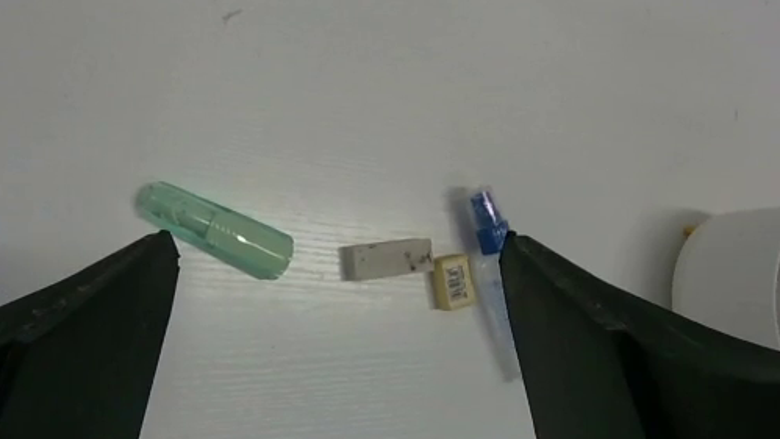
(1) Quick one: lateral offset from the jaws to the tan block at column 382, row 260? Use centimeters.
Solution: Right 1.9 cm.
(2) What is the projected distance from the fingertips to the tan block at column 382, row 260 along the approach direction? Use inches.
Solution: 4.7 in.
